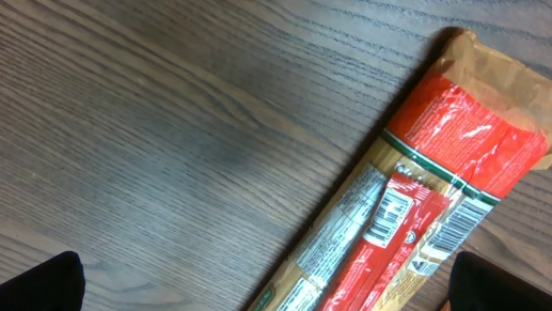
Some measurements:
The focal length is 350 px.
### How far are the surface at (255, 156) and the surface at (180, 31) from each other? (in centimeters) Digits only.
8.7

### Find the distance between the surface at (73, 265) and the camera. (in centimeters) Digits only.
8.6

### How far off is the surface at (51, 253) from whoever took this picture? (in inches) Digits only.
9.7

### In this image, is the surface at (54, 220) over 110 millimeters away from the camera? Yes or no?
Yes

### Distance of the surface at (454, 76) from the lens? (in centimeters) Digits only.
17.9

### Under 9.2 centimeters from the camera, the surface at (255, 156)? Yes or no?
No

